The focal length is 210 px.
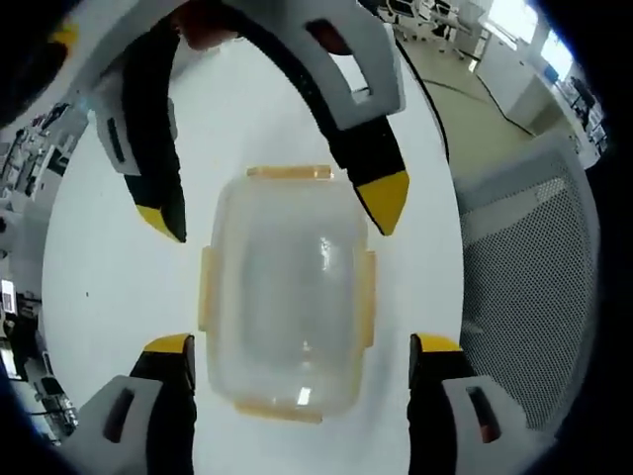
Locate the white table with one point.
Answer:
(109,297)

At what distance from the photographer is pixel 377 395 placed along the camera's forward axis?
16.8 centimetres

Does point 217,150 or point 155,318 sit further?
point 217,150

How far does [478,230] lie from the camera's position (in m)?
0.20

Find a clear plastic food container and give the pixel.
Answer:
(287, 297)

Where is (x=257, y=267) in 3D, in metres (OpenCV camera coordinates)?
(-0.055, 0.028, 0.207)

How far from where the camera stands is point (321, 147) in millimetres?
234

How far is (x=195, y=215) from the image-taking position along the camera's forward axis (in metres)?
0.23

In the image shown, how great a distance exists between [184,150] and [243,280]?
8.71 inches

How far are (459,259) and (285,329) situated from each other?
204 mm

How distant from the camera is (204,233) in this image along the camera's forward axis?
22.1 centimetres

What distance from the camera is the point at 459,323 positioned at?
7.01 inches

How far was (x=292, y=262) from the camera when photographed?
206 millimetres

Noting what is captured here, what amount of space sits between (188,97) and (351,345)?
49.7 cm

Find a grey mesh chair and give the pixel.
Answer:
(524,267)

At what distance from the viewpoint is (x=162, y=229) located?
10.8 centimetres

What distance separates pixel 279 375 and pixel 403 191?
200mm

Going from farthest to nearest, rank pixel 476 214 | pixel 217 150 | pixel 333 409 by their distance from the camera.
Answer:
pixel 217 150 → pixel 476 214 → pixel 333 409

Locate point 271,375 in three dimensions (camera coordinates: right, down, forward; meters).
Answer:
(-0.041, 0.139, 0.180)

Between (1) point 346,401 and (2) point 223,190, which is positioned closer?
(1) point 346,401
